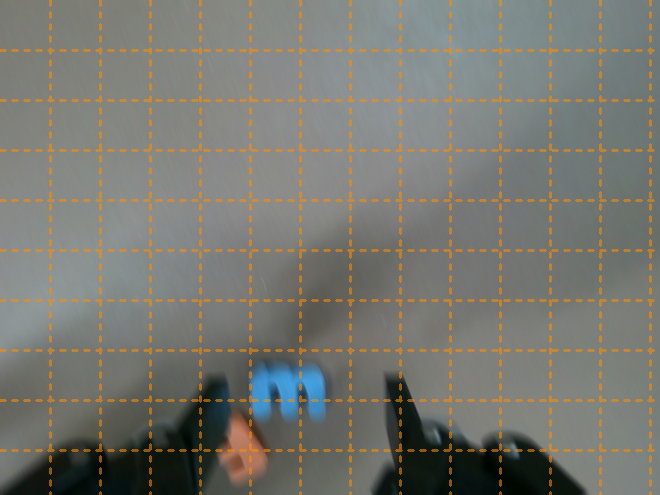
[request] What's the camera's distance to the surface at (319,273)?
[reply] 7.6 inches
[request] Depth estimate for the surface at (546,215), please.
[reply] 7.4 inches
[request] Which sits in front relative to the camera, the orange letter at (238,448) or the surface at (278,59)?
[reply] the surface at (278,59)
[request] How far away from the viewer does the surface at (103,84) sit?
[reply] 7.0 inches
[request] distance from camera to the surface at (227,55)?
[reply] 6.9 inches
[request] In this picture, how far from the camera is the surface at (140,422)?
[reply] 8.2 inches
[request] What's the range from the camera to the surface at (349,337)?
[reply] 7.9 inches
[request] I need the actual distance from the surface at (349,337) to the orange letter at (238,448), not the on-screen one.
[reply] 3.2 inches
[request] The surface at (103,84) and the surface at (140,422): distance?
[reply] 6.6 inches
